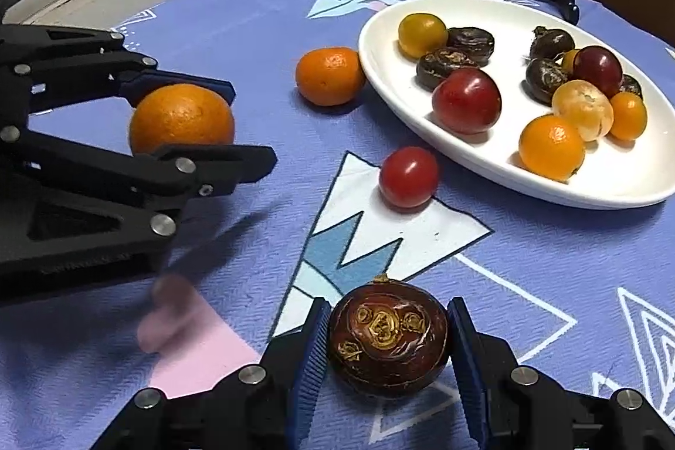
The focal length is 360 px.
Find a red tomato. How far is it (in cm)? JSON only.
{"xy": [409, 180], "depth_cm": 16.3}
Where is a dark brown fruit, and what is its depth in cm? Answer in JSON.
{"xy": [389, 331], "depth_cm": 10.5}
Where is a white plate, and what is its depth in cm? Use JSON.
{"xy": [646, 172], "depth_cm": 19.9}
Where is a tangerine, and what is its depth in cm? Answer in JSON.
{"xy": [177, 114], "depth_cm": 11.4}
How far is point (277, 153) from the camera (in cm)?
19.6
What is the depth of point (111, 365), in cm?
11.1
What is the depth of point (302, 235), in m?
0.16
